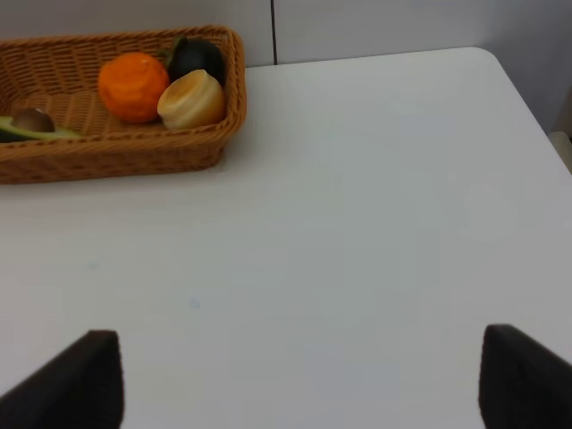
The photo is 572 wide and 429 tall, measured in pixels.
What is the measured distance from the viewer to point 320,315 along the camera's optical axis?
0.418 m

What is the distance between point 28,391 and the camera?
0.090 m

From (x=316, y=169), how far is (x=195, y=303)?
0.182 m

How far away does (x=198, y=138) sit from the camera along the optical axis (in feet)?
1.569

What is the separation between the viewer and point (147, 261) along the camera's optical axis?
0.463 m

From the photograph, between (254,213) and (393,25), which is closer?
(254,213)

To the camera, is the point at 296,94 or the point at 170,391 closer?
the point at 170,391

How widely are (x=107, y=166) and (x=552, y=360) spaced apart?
476 mm

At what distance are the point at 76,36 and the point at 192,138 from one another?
0.745ft

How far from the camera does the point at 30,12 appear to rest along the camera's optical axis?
0.599 m

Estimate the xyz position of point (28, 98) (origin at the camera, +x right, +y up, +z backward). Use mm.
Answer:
(-296, 139, -626)

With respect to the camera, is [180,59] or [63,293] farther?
[180,59]

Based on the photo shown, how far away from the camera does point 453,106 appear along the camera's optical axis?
1.892 feet

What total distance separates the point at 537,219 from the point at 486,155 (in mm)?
87

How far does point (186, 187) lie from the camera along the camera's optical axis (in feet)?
1.707

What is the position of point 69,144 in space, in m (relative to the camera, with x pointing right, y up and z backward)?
(-0.191, 0.066, -0.479)

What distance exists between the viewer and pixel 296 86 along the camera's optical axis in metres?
0.618

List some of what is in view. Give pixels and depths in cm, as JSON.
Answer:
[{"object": "tan basket", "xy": [116, 152], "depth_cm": 48.2}]
